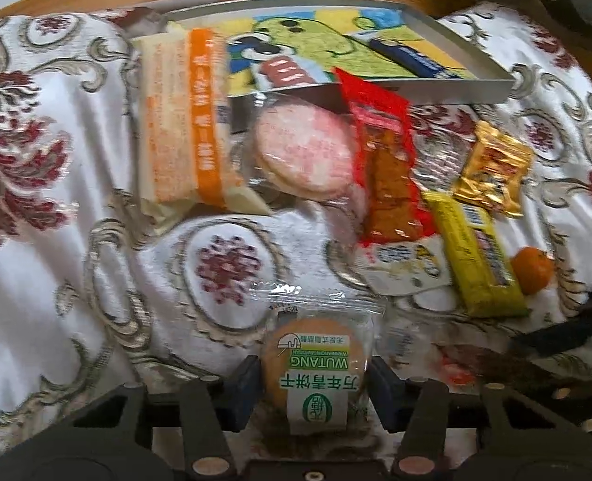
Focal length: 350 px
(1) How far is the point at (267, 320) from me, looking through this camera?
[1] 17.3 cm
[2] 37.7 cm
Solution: 1
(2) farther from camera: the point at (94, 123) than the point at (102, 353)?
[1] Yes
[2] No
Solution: 1
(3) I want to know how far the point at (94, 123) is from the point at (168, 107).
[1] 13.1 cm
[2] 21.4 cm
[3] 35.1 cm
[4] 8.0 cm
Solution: 4
